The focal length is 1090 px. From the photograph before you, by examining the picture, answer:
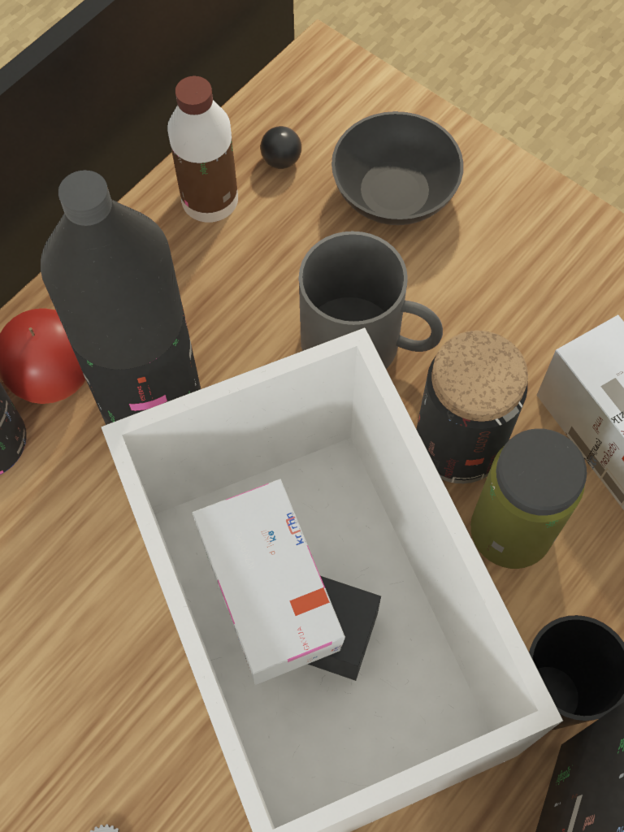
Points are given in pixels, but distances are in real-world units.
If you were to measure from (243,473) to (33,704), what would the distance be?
0.801 feet

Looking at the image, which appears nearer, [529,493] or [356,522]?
[529,493]

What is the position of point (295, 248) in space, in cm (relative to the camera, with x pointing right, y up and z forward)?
(-1.5, 15.6, 101.8)

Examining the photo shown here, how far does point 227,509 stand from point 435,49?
4.799 ft

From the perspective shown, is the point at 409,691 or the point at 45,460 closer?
the point at 409,691

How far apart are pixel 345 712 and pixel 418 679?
0.062 meters

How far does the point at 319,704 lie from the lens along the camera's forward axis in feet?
2.768

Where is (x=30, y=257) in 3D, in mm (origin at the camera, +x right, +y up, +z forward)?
(-273, 153, 1059)

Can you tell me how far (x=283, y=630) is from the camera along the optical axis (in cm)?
73.8

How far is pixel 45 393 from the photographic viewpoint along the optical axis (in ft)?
2.979

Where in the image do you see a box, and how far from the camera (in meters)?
(269, 581), 0.749 meters

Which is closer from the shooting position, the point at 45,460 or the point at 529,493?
the point at 529,493

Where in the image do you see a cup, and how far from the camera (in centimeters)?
(580, 667), 82.5 centimeters

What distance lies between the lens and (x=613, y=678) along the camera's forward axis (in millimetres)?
773

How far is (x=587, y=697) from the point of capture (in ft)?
2.700

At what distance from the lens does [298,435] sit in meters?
0.884

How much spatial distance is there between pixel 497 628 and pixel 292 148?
524mm

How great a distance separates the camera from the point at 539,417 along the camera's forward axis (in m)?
0.946

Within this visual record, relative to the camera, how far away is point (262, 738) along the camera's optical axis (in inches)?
32.83
